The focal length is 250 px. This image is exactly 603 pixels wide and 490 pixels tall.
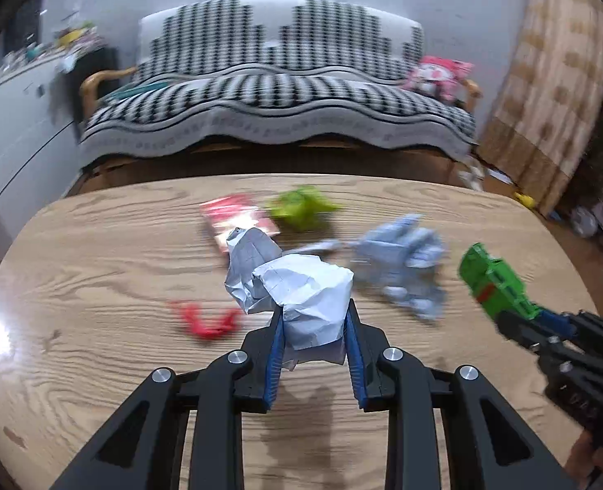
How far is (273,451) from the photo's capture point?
0.143 metres

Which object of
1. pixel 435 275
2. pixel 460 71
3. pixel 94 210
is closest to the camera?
pixel 435 275

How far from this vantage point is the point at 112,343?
184 mm

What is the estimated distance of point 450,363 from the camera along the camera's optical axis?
196 millimetres

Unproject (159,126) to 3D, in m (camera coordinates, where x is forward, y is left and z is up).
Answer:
(0.676, 0.474, 0.393)

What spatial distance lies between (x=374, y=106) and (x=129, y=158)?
35.51 inches

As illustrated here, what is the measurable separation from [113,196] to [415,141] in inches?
38.17

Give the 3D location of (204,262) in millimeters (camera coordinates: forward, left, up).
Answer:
(264, 107, -20)

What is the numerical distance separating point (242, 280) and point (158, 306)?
0.148m

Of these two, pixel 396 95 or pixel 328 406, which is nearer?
pixel 328 406

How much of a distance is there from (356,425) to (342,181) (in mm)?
337

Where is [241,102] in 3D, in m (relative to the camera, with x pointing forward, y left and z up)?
(0.693, 0.193, 0.450)

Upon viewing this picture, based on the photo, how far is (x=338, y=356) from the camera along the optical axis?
116 millimetres

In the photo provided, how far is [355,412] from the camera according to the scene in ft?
0.554

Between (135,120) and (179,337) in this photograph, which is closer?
(179,337)

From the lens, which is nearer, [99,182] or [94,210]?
[94,210]

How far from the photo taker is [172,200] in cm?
33.5

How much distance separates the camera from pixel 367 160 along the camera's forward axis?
1200 mm

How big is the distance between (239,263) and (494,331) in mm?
286

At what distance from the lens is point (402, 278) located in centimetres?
22.3

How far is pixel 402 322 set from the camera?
0.228 metres

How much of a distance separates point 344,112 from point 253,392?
861 millimetres

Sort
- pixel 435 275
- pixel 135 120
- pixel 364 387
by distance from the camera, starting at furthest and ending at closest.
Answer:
pixel 135 120
pixel 435 275
pixel 364 387
